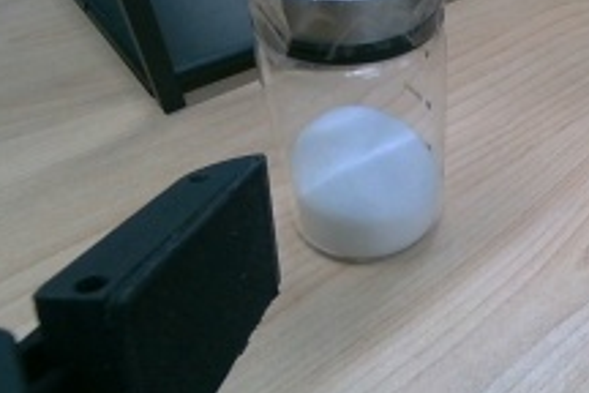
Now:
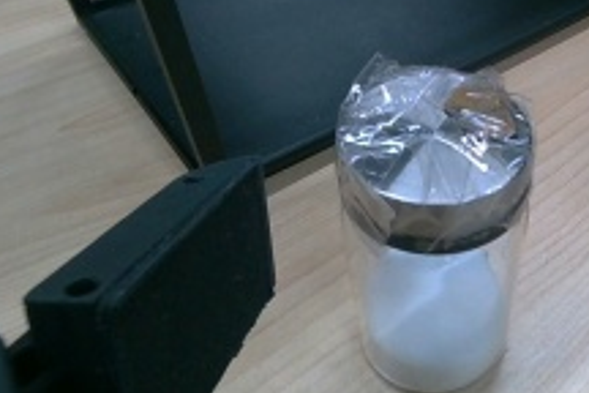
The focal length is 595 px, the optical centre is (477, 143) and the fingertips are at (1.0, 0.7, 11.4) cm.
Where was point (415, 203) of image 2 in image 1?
out of view
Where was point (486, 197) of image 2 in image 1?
out of view
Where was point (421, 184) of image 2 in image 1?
out of view
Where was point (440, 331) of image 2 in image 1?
[367, 190]
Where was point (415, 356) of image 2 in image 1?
[341, 214]
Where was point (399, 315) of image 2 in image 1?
[325, 172]
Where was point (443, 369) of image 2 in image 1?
[370, 232]
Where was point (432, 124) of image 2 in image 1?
out of view
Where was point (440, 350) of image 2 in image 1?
[367, 210]
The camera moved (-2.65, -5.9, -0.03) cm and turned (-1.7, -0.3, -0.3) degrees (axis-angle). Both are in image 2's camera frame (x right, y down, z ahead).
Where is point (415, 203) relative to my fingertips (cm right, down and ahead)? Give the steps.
Same point in image 1: out of view, so can't triangulate
Estimated depth ≈ 15.6 cm
Right of the camera = (x − centre x) × depth / focal length = (415 − 477) × 15.6 / 595 = -1.6 cm
Down from the camera = (y − centre y) × depth / focal length = (203 − 143) × 15.6 / 595 = 1.6 cm
Offset = (right, down, depth) − fingertips = (-1.6, 1.6, 15.6) − (1.0, 0.7, 11.4) = (-2.6, 0.9, 4.2) cm
Between the fingers? no
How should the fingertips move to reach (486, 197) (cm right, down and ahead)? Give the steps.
Same point in image 1: out of view, so can't triangulate
Estimated depth ≈ 16.0 cm
Right of the camera = (x − centre x) × depth / focal length = (486 − 477) × 16.0 / 595 = 0.2 cm
Down from the camera = (y − centre y) × depth / focal length = (197 − 143) × 16.0 / 595 = 1.5 cm
Offset = (right, down, depth) − fingertips = (0.2, 1.5, 16.0) − (1.0, 0.7, 11.4) = (-0.8, 0.8, 4.6) cm
Between the fingers? no
